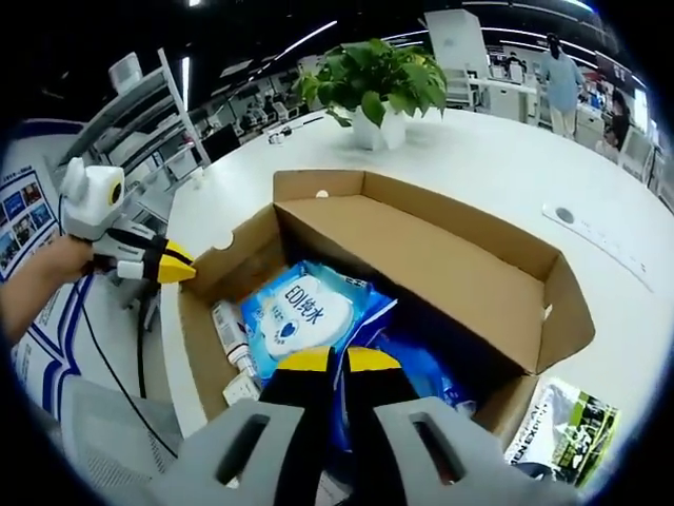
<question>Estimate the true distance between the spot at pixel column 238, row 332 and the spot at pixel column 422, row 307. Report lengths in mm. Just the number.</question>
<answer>188</answer>
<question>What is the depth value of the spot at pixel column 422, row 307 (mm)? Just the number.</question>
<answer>123</answer>
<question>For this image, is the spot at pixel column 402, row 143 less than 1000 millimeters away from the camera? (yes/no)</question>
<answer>Yes</answer>
